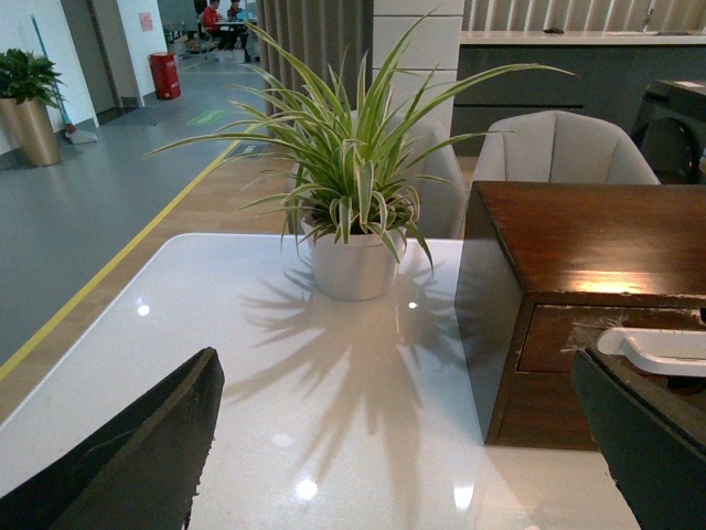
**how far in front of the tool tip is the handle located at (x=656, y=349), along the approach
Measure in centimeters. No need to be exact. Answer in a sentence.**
The fingertips would draw even with the handle located at (x=656, y=349) after a forward move of 21 cm.

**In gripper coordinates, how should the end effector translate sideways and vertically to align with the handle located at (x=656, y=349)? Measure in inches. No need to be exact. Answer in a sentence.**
Aligning the claw with the handle located at (x=656, y=349) in the gripper's frame takes 10 in to the right and 7 in down.

